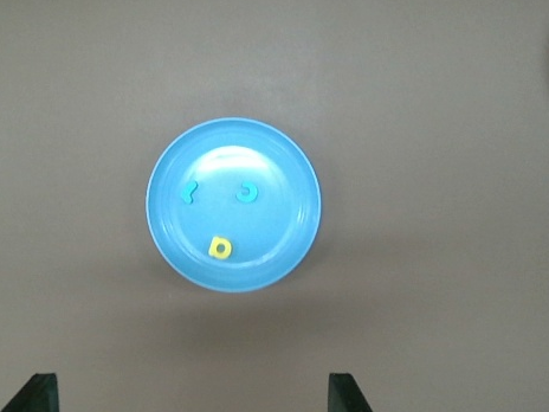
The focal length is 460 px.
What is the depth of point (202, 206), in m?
0.538
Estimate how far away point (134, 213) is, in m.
0.549
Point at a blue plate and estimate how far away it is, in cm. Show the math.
Location: (234, 190)
Endpoints: (146, 205), (320, 205)
Apparent span = 320 - 146 = 174 px
Physical span ≈ 19.7 cm
Distance = focal length × physical span / apparent span = 460 × 19.7 / 174 = 52.1 cm
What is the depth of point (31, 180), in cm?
55.3
